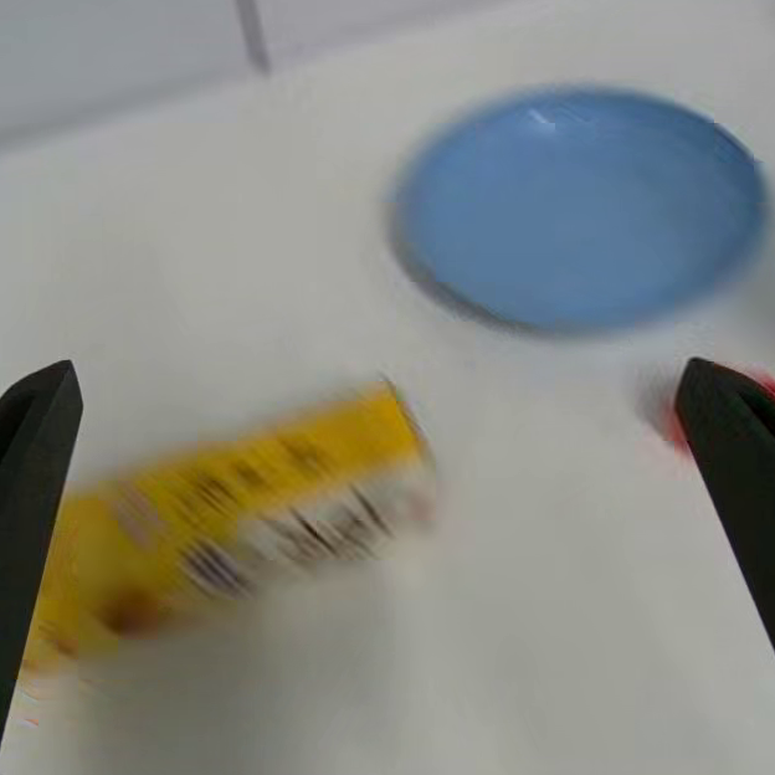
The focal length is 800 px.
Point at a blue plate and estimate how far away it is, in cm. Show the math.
Location: (584, 204)
Edge pixels: (398, 209), (765, 209)
Apparent size = 765 − 398 = 367 px
Physical size ≈ 19.8 cm
Depth = focal length × physical size ÷ apparent size = 800 × 19.8 ÷ 367 = 43.2 cm
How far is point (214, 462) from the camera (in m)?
0.328
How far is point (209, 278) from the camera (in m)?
0.480
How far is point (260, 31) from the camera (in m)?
0.599
